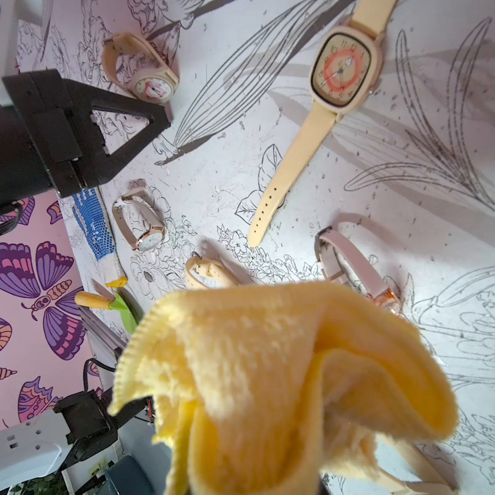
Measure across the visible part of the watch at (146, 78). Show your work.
True size ≈ 7.3 cm
Edge pixels: (108, 39), (168, 100)
Apparent size = √((168 − 108)² + (100 − 39)²) = 86 px
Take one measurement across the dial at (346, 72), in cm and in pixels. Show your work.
True size ≈ 2.7 cm
Edge pixels: (317, 58), (363, 81)
Apparent size = √((363 − 317)² + (81 − 58)²) = 51 px
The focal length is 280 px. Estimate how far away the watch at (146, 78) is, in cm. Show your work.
Distance = focal length × true size / apparent size = 280 × 7.3 / 86 = 23.8 cm
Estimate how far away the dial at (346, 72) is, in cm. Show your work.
Distance = focal length × true size / apparent size = 280 × 2.7 / 51 = 14.8 cm
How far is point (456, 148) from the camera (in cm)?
12.5
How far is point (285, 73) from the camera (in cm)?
16.7
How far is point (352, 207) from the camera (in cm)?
16.4
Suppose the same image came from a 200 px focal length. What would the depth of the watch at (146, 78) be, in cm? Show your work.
Distance = focal length × true size / apparent size = 200 × 7.3 / 86 = 17.0 cm
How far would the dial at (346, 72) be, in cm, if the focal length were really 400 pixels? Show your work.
Distance = focal length × true size / apparent size = 400 × 2.7 / 51 = 21.2 cm
